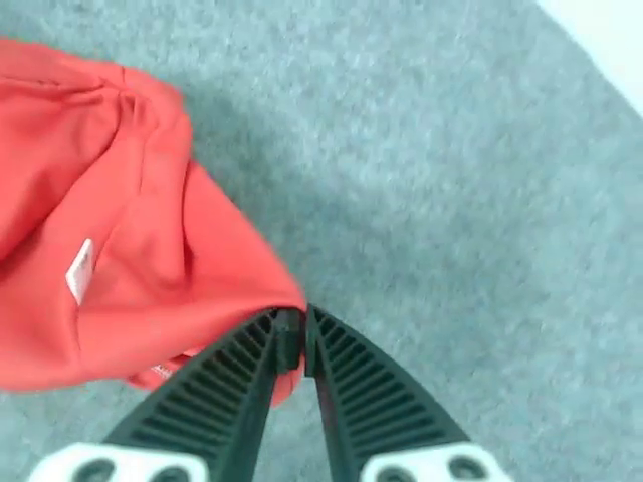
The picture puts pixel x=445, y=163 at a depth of 28.4 cm.
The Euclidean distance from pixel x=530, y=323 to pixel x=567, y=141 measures 12.6 cm.
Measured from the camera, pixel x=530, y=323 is 30.4 cm away.
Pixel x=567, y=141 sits 30.7 cm from the camera.
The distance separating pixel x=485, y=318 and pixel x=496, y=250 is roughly 4.5 cm.
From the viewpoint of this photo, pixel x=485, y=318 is 29.5 cm away.
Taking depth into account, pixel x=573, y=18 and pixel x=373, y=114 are 15.5 cm apart.
